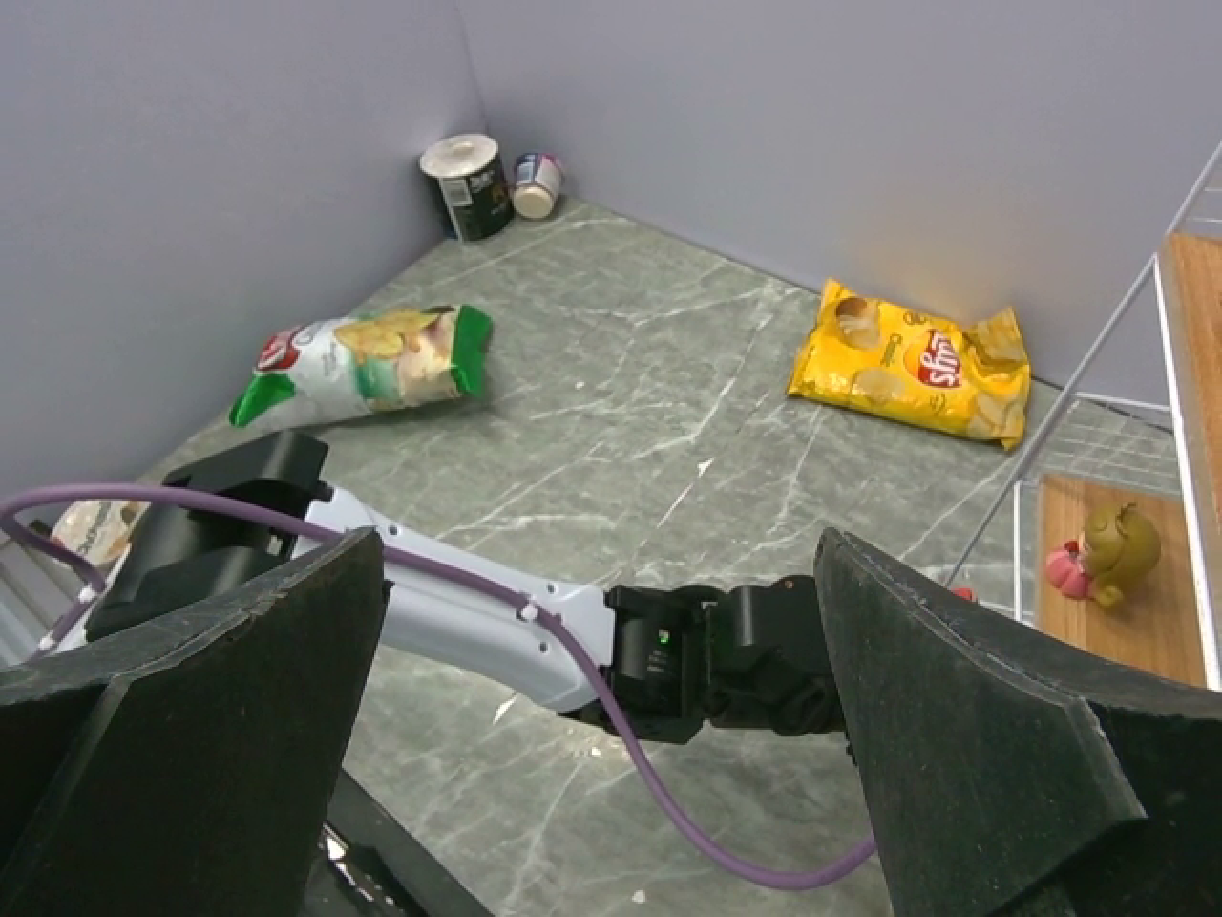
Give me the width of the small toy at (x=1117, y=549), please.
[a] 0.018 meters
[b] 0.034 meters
b
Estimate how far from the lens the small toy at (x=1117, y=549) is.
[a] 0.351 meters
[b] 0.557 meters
a
